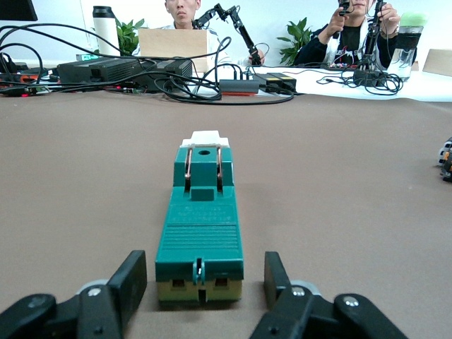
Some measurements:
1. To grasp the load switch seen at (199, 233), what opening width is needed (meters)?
about 0.042 m
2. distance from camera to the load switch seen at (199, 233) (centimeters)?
about 14.8 cm
